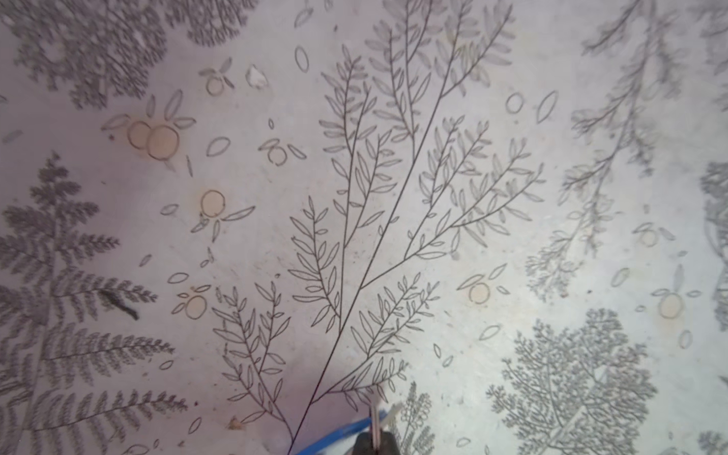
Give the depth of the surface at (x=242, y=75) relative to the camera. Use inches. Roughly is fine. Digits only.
5
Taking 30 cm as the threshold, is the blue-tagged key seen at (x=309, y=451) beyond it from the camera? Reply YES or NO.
NO
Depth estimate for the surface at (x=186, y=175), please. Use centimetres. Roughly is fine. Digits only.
12
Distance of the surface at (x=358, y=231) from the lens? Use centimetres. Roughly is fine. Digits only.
12
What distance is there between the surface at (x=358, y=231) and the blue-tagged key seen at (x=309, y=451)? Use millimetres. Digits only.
77
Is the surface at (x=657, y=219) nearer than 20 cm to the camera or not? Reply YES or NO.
YES
